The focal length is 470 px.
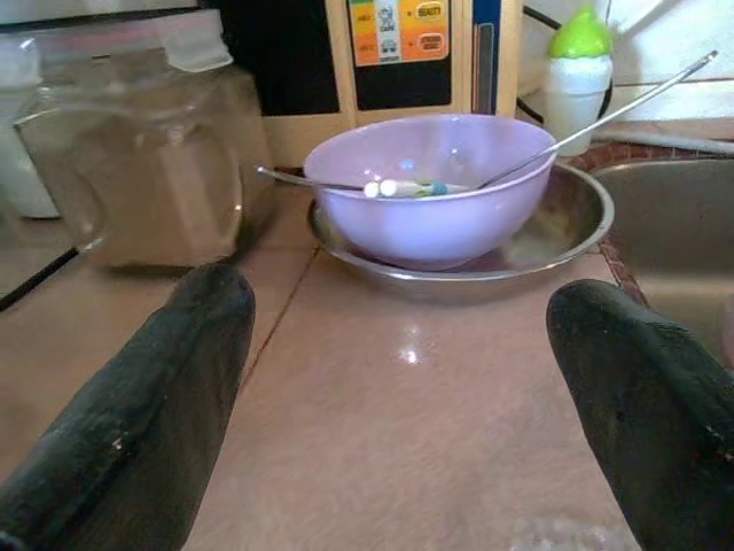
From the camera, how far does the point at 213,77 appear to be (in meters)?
0.26

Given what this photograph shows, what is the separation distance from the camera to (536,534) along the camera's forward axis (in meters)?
0.15

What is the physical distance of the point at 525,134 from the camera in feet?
0.92

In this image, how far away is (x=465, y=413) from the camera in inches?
7.49

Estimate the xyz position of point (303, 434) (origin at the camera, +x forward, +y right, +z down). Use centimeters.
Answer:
(19.1, -2.7, 6.5)

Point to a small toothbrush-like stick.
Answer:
[408, 188]

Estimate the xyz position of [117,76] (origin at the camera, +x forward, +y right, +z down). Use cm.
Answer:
(23.6, -12.9, -10.4)

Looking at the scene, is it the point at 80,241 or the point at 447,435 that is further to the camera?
the point at 80,241

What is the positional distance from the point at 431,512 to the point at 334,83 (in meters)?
0.29

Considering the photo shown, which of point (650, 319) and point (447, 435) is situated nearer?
point (650, 319)

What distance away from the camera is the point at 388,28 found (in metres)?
0.32

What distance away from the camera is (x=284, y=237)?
326mm

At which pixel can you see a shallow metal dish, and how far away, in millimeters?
[572, 223], 283 millimeters

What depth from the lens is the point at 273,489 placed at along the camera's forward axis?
6.75 inches

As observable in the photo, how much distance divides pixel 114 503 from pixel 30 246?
1.275 feet

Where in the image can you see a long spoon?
[638,101]

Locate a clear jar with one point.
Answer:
[133,156]

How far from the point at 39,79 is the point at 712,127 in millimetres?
532

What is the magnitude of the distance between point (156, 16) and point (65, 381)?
19.3 centimetres

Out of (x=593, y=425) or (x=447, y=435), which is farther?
(x=447, y=435)

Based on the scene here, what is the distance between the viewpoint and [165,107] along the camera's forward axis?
0.793 ft
